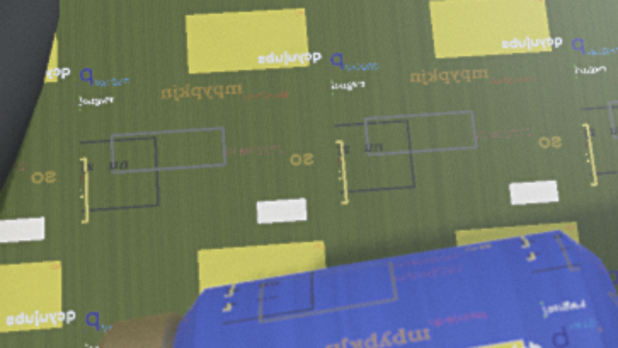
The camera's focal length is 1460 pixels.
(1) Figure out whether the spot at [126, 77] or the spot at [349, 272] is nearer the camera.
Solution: the spot at [349, 272]
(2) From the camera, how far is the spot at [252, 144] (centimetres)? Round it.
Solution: 36 centimeters
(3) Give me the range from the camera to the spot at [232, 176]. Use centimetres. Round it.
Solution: 36 centimeters
